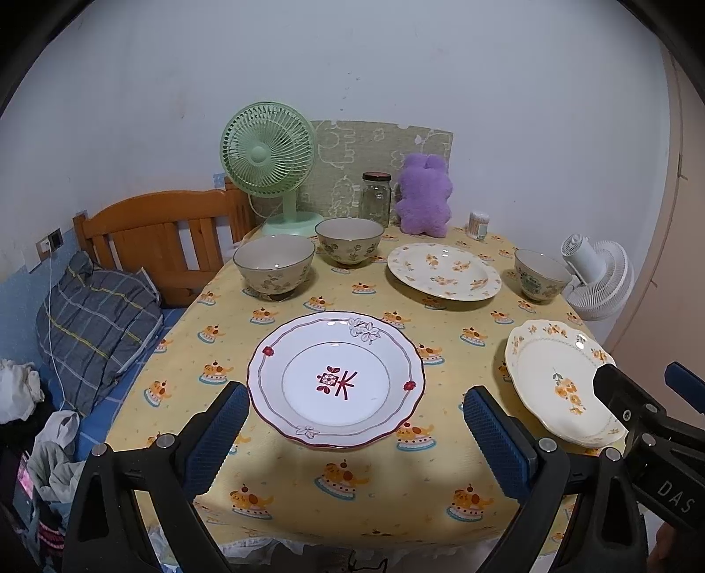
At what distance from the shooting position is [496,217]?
71.6 centimetres

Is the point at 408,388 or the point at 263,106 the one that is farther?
the point at 263,106

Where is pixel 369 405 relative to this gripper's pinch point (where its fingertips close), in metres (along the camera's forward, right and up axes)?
(0.128, 0.014, -0.063)

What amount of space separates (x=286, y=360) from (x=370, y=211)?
0.477 m

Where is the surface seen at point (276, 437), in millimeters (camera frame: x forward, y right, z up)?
(228, -74, -123)

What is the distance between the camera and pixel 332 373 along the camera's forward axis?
11.41 inches

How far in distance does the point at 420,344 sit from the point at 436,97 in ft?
2.111

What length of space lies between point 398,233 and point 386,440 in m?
0.532

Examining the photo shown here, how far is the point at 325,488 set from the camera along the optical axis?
7.48 inches

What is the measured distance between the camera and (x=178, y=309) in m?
0.850

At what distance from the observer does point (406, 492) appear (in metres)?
0.188

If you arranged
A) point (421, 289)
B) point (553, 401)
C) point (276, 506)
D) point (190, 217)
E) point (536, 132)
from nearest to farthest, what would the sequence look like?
point (276, 506)
point (553, 401)
point (421, 289)
point (536, 132)
point (190, 217)

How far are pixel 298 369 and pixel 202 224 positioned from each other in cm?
69.6

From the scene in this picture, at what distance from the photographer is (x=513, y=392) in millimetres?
274

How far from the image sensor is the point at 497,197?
68.0 centimetres

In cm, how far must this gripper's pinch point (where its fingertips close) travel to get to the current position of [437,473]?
15.2

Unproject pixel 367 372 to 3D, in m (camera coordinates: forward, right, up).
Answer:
(0.294, 0.013, -0.071)

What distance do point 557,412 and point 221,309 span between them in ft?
1.583

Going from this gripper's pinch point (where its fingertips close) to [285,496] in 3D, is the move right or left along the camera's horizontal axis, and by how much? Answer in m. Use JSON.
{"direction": "left", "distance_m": 0.058}

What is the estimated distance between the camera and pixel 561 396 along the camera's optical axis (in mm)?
253

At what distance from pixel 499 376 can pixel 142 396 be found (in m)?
0.438

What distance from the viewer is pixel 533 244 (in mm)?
752

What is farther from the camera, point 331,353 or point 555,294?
point 555,294

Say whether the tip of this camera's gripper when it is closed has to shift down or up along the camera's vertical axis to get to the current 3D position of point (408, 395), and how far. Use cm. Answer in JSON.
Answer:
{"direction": "down", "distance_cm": 4.7}

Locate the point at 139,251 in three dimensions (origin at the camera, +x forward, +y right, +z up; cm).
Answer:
(78.3, -82.9, 21.5)

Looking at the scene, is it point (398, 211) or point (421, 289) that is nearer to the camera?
point (421, 289)

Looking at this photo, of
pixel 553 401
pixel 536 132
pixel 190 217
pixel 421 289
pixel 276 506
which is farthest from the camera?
pixel 190 217
